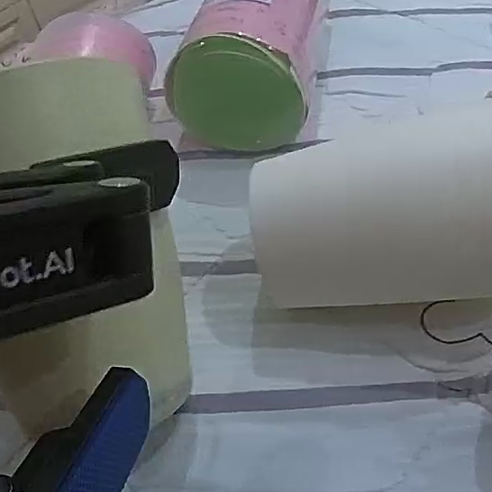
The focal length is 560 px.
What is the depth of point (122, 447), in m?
0.098
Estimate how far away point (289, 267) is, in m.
0.176
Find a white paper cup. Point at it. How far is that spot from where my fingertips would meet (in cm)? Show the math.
Where the fingertips would meet: pixel (326, 386), depth ~ 12.9 cm
White paper cup: pixel (423, 207), depth ~ 16.4 cm
Ahead = object depth - fingertip depth = 16.4 - 12.9 = 3.5 cm
Right of the fingertips ~ 2.9 cm
Down from the fingertips ~ -4.4 cm
Straight-line distance = sqrt(ahead**2 + right**2 + down**2) = sqrt(3.5**2 + 2.9**2 + (-4.4)**2) = 6.3 cm
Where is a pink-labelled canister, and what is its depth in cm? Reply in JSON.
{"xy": [243, 69], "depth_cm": 23.0}
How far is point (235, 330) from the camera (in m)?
0.203
